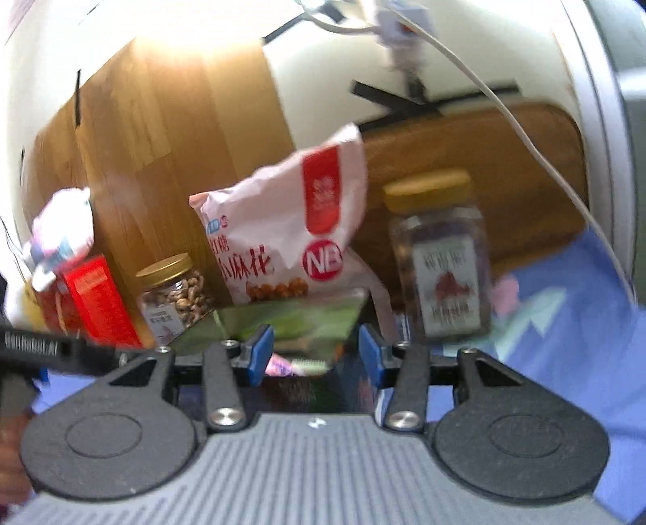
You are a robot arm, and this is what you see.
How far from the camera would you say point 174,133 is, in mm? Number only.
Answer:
379
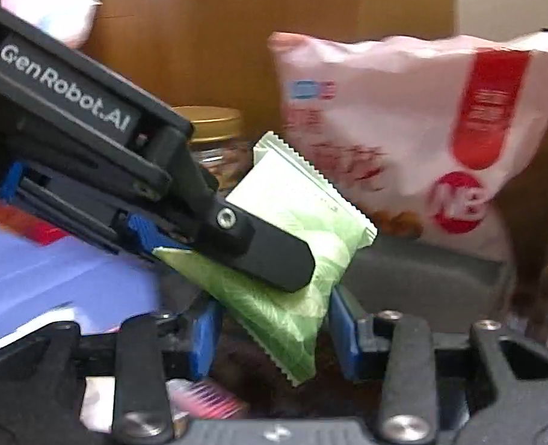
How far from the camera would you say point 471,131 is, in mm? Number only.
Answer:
296
